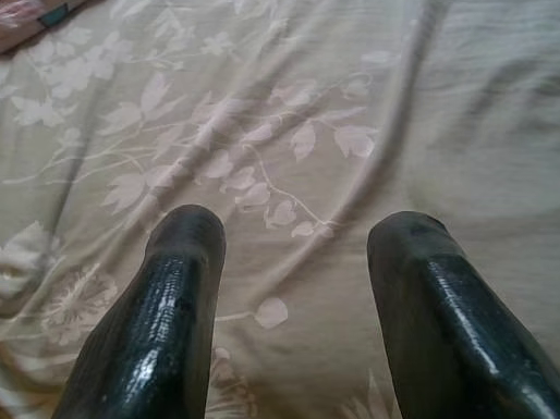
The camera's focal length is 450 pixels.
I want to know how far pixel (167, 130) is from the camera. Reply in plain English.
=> Around 15.0 in.
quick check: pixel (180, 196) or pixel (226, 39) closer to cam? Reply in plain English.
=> The nearer one is pixel (180, 196).
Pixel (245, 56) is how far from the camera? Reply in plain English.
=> It's roughly 16.3 in from the lens.
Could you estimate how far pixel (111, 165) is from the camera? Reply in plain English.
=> The depth is 14.5 in.
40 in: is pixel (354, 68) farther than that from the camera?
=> no
